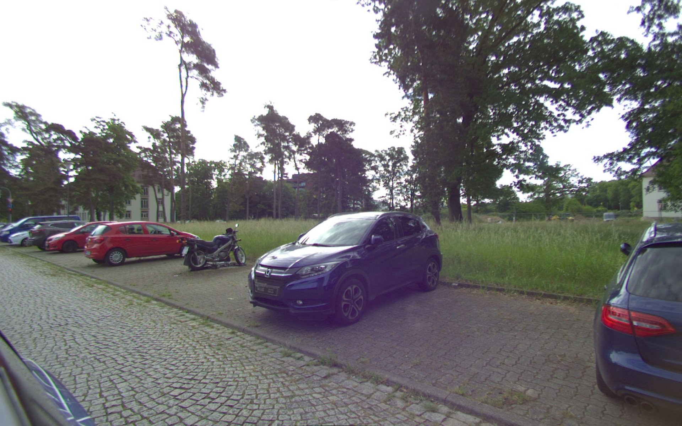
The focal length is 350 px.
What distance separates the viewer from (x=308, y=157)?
7916cm

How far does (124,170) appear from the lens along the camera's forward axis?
2358 inches

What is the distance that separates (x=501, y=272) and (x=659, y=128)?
49.3ft

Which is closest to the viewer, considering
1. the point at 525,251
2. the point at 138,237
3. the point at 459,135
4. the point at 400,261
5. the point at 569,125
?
the point at 400,261

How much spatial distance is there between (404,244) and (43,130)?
70.5m

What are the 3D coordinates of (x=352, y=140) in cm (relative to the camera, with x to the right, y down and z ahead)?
(296, -1214, 6237)

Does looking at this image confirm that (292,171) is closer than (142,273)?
No

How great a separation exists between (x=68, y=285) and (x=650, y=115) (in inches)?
1009

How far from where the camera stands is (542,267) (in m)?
7.19

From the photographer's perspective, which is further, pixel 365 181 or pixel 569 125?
pixel 365 181

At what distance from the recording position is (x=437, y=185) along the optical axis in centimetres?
2405

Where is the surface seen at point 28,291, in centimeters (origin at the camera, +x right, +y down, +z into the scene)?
(-660, 168, 762)

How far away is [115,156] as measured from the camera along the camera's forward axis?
2362 inches

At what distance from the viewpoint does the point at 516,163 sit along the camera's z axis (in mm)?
28470

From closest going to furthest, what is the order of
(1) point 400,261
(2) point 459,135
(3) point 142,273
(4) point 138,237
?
(1) point 400,261 < (3) point 142,273 < (4) point 138,237 < (2) point 459,135

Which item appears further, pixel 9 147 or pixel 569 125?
pixel 9 147

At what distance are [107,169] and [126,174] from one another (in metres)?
10.8

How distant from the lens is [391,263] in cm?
579

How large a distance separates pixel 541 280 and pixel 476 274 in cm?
129

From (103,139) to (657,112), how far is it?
2697 inches

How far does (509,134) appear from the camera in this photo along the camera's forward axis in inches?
1056

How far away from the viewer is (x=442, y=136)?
22.7 meters

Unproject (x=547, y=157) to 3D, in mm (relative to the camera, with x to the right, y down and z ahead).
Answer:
(15648, -3916, 26232)
